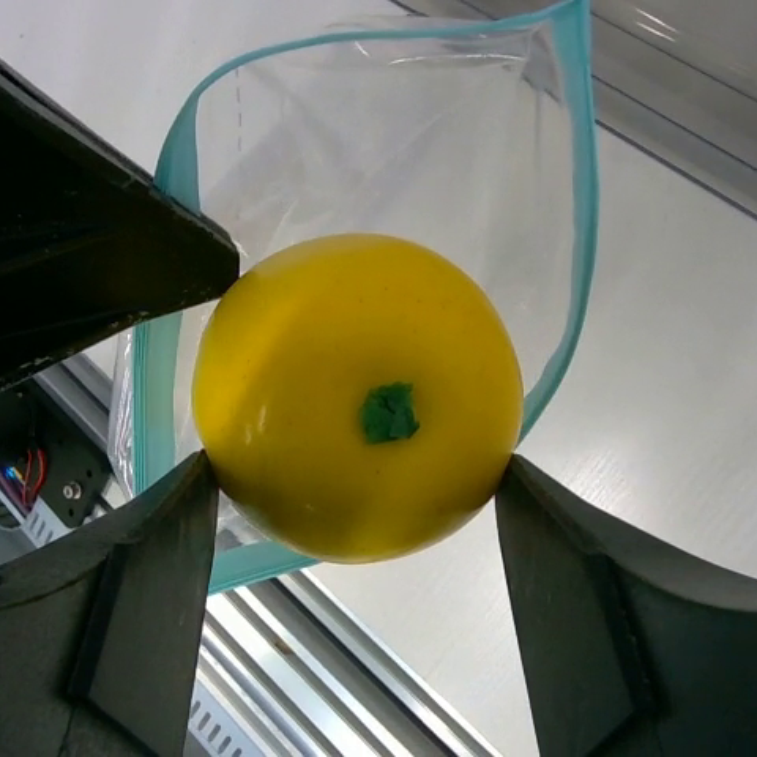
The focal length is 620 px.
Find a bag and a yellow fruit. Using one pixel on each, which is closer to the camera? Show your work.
Bag: pixel (434, 133), depth ≈ 33.5 cm
Yellow fruit: pixel (350, 335), depth ≈ 12.0 cm
Compare the depths: 12.0 < 33.5
Closer: yellow fruit
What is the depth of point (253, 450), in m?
0.12
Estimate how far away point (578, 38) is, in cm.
29.3
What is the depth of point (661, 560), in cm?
8.2
